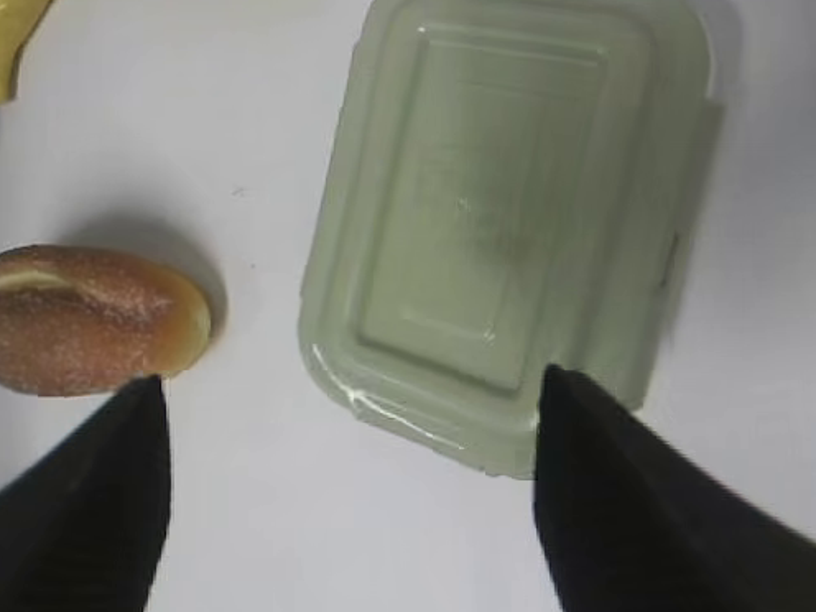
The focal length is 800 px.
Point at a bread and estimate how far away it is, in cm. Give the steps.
Position in the image: (63, 319)
Edge pixels: (87, 249), (87, 394)
Span in pixels = 394 − 249 = 145 px
Real span ≈ 5.7 cm
Depth = focal length × real span ÷ span in pixels = 800 × 5.7 ÷ 145 = 31.4 cm
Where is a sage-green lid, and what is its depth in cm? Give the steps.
Position in the image: (527, 119)
Edge pixels: (330, 168), (678, 247)
Span in pixels = √((678 − 330)² + (247 − 168)²) = 357 px
Real span ≈ 10.2 cm
Depth = focal length × real span ÷ span in pixels = 800 × 10.2 ÷ 357 = 22.9 cm
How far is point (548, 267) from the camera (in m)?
0.216
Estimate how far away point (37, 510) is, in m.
0.081
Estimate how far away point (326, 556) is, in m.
0.319
